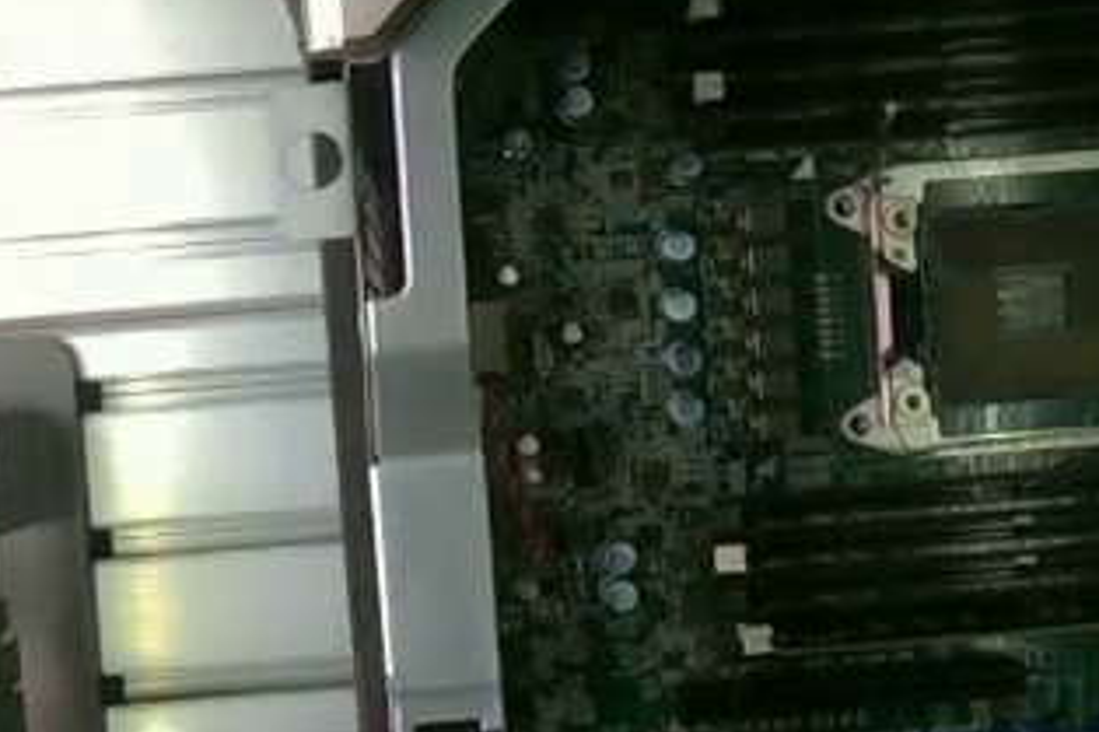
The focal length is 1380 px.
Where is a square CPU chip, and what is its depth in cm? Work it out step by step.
Location: (1037, 285)
Opposite edges: (1032, 204), (1039, 397)
Apparent size = √((1039 − 1032)² + (397 − 204)²) = 193 px
Real size ≈ 4.9 cm
Distance from the camera = focal length × real size / apparent size = 1380 × 4.9 / 193 = 35.0 cm
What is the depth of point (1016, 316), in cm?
35.2
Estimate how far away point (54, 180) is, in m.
0.369
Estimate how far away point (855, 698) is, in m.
0.353
